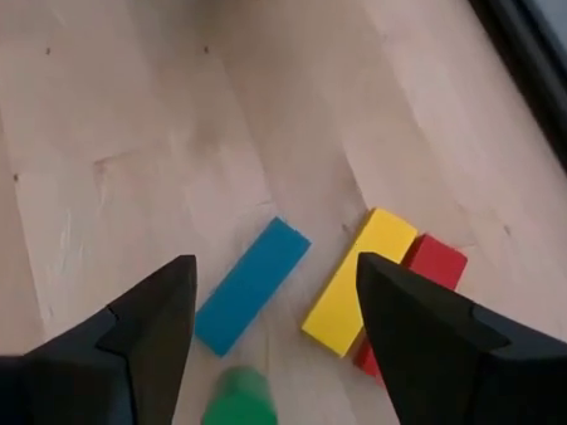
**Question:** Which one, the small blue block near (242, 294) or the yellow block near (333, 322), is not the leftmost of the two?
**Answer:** the yellow block

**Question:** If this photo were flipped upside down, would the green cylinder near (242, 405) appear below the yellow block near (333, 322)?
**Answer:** no

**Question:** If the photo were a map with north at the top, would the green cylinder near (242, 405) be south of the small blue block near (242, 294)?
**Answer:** yes

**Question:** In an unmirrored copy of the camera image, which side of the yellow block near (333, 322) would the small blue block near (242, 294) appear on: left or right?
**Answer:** left

